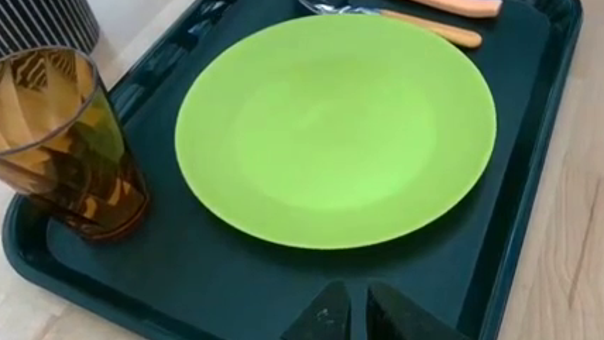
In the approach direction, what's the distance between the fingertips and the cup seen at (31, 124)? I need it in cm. 21.8
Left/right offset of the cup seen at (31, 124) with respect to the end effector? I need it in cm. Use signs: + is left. 20.5
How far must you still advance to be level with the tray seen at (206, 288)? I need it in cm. 18.2
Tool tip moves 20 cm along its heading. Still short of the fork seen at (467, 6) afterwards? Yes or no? Yes.
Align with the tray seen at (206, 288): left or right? left
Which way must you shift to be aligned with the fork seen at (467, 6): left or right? right
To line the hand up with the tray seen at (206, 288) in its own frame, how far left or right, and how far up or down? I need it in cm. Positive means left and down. (8.5, 8.9)
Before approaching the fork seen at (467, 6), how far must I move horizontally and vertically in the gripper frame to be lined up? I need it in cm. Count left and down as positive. (-13.1, -10.7)
